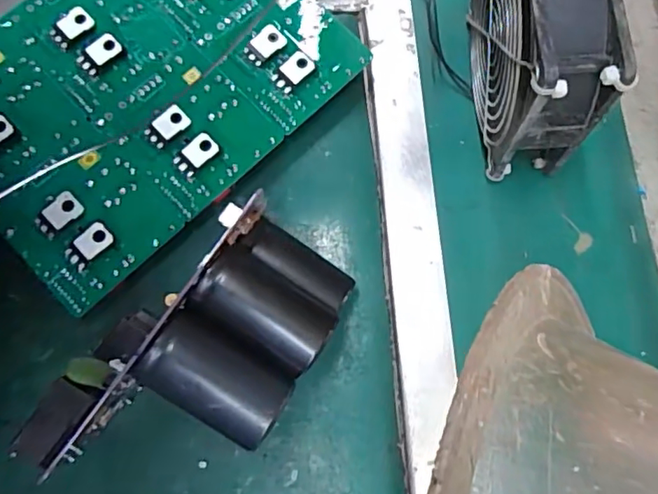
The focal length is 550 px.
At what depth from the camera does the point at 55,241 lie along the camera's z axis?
1.026 feet

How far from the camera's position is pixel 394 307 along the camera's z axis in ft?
0.998

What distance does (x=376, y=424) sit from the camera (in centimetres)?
29.9

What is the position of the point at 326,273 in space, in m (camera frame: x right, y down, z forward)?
(0.000, 0.013, 0.290)

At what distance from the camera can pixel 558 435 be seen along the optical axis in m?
0.141

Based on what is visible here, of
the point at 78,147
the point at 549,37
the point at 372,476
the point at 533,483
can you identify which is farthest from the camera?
the point at 78,147

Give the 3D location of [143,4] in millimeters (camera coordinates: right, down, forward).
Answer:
(-110, -146, 331)

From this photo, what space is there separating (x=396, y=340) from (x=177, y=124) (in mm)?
170

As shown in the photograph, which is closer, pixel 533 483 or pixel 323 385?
pixel 533 483

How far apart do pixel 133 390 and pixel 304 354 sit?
0.112m

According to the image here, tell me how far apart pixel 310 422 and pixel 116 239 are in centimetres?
14.2

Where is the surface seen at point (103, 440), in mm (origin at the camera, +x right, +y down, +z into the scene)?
(-112, 97, 307)

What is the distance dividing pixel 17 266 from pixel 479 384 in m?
0.284

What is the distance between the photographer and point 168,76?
0.326 m

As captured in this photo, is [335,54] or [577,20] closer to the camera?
[577,20]

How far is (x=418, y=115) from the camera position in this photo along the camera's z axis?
1.068 ft

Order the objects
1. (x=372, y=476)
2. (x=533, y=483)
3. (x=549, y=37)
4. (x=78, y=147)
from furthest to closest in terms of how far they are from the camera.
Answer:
(x=78, y=147) → (x=372, y=476) → (x=549, y=37) → (x=533, y=483)

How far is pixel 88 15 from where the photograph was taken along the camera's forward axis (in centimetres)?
32.8

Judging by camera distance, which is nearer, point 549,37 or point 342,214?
point 549,37

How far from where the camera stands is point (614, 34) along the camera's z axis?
0.207 metres

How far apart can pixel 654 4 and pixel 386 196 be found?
0.744ft

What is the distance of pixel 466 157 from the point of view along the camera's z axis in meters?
0.321

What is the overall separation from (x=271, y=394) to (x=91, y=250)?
132 mm
